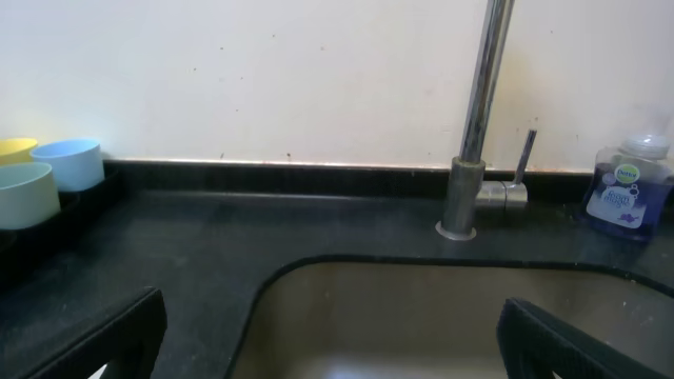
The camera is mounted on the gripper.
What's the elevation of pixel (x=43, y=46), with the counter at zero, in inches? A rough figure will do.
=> 8 inches.
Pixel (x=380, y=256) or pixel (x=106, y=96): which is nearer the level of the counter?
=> Pixel (x=380, y=256).
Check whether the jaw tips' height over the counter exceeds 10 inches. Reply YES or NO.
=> NO.
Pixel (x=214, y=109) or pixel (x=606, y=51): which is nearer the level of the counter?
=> Pixel (x=214, y=109).
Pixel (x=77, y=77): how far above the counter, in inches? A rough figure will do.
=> 6 inches.
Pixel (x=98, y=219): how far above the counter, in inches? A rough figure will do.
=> 0 inches.
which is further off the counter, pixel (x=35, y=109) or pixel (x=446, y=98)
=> Pixel (x=446, y=98).
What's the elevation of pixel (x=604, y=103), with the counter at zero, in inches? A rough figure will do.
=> 5 inches.
